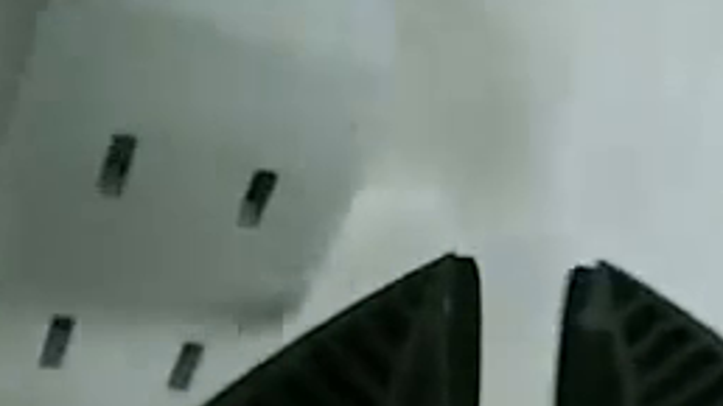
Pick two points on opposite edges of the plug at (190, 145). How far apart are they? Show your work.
True span ~ 3.4 cm
Edge pixels: (20, 95), (355, 195)
Span in pixels = sqrt((355 - 20)**2 + (195 - 95)**2) = 350 px
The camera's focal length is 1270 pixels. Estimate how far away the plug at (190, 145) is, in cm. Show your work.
Depth = focal length * true span / span in pixels = 1270 * 3.4 / 350 = 12.3 cm
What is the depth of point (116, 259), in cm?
13.3
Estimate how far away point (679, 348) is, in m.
0.115
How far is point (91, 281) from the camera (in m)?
0.135
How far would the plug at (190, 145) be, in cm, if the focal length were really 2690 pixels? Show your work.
Depth = focal length * true span / span in pixels = 2690 * 3.4 / 350 = 26.1 cm
